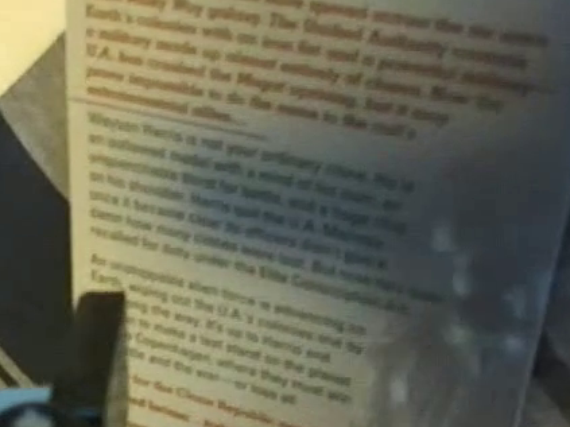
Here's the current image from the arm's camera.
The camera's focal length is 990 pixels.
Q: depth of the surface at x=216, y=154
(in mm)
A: about 209 mm
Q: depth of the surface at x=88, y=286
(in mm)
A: about 234 mm
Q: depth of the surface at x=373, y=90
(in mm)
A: about 192 mm
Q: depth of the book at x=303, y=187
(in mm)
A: about 205 mm
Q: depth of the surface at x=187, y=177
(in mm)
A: about 213 mm
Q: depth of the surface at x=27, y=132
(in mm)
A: about 265 mm
